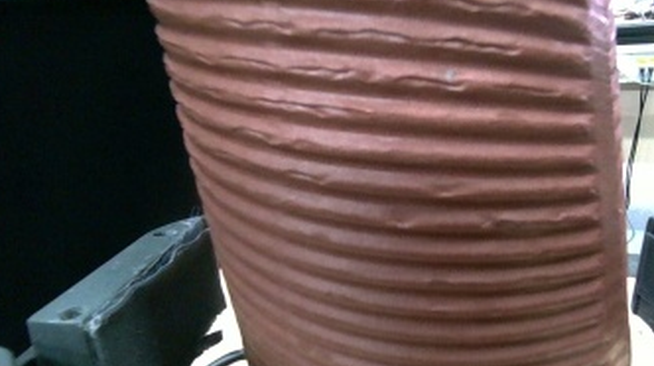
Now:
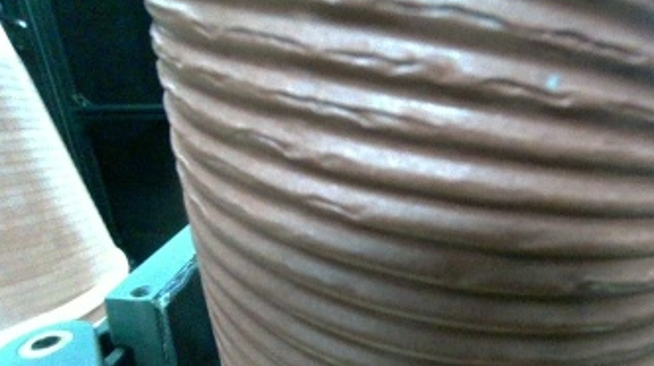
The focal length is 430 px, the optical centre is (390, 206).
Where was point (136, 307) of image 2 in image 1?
moved
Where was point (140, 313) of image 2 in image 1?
moved
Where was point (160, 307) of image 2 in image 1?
moved
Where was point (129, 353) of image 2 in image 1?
on the gripper
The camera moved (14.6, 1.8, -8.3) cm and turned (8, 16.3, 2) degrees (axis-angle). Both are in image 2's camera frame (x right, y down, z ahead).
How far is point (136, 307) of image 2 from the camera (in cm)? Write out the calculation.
Match in image 1: it moved, so can't triangulate
Depth by eye ≈ 6.7 cm
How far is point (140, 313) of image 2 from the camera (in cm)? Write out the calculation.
Match in image 1: it moved, so can't triangulate
Depth by eye ≈ 6.8 cm
